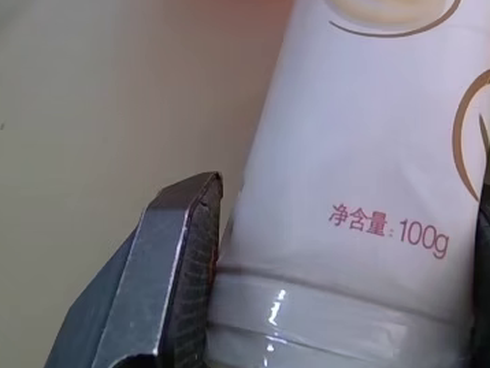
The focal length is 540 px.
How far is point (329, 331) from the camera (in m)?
0.070
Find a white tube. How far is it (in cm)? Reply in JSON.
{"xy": [342, 292], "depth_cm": 7.1}
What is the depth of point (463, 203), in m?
0.077
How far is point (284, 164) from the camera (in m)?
0.082
